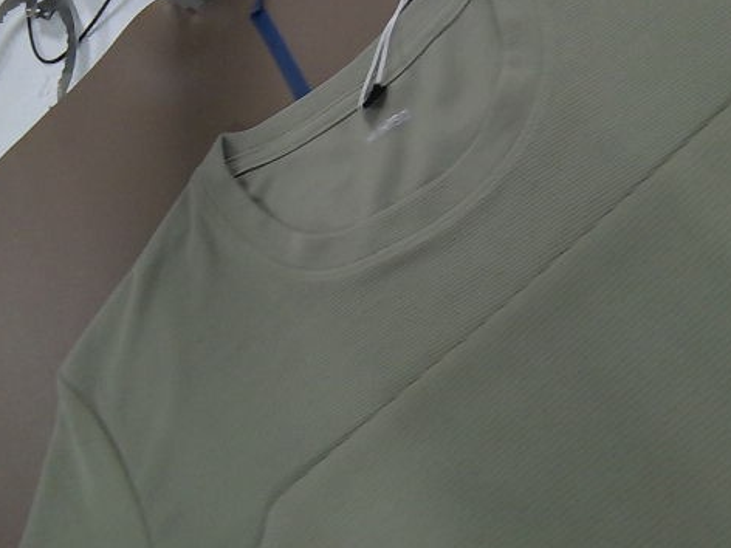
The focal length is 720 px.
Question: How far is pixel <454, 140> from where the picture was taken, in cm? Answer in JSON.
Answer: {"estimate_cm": 34.1}

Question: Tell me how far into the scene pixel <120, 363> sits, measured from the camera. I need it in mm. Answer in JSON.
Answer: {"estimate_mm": 416}

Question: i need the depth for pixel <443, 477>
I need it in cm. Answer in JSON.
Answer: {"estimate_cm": 32.2}

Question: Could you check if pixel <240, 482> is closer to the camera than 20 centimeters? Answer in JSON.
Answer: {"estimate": false}

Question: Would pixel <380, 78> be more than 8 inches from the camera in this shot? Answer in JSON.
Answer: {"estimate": true}

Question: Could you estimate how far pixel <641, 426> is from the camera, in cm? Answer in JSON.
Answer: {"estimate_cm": 28.9}

